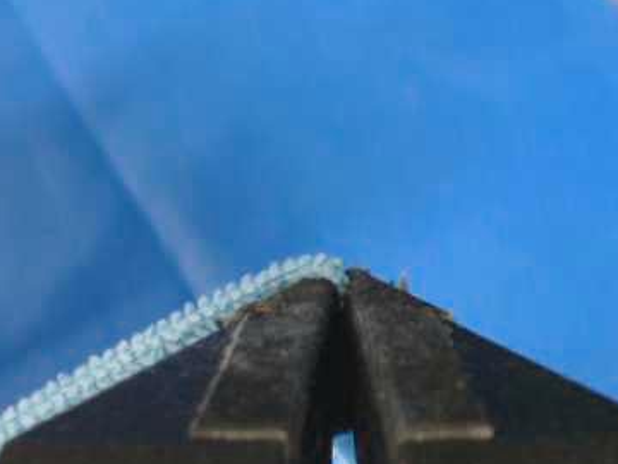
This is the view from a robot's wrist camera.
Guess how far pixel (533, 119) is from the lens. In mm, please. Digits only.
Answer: 346
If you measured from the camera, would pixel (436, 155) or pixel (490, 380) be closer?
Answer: pixel (490, 380)
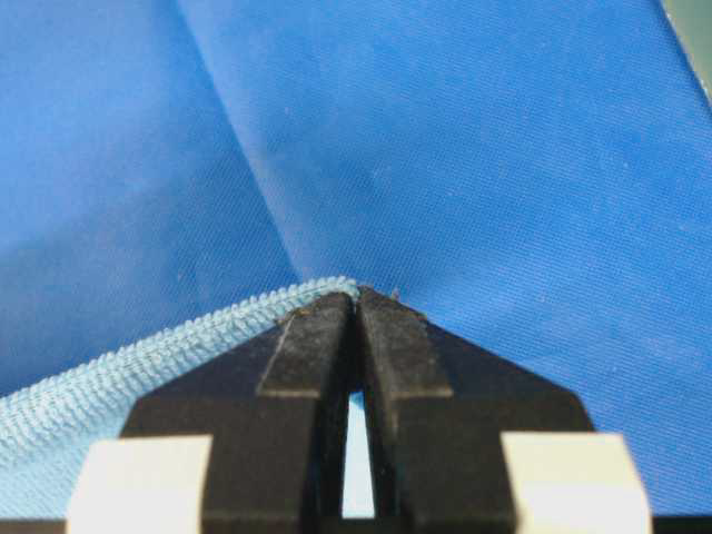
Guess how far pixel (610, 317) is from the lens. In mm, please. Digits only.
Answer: 259
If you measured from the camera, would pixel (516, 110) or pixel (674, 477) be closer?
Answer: pixel (674, 477)
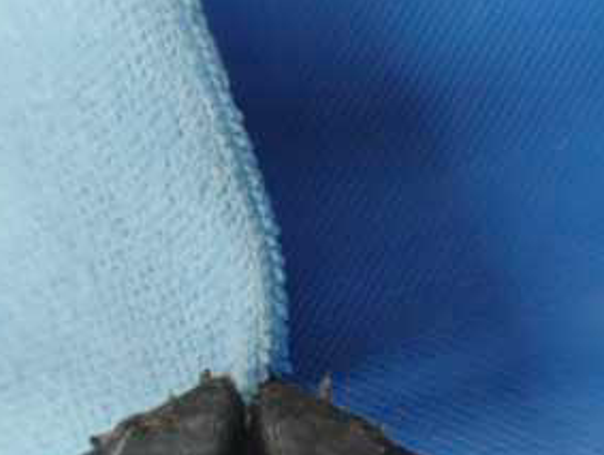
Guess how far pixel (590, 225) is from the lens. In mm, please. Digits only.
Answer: 201
